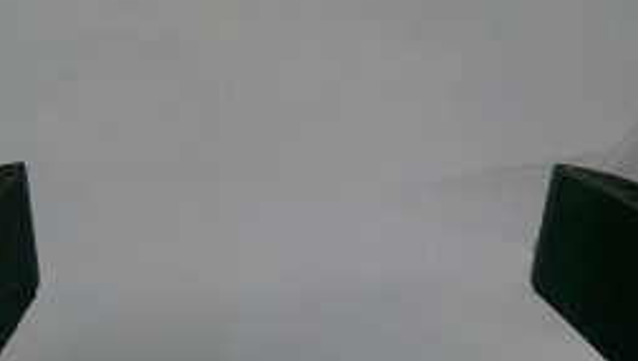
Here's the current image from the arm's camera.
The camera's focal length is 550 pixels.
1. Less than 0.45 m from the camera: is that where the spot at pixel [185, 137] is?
yes
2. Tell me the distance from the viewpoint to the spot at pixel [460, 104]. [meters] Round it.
~0.33 m
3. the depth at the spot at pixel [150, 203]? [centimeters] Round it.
~22 cm
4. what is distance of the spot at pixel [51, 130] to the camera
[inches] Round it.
~9 in
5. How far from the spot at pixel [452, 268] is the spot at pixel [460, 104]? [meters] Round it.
~0.12 m
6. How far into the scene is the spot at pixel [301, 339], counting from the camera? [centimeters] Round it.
~20 cm
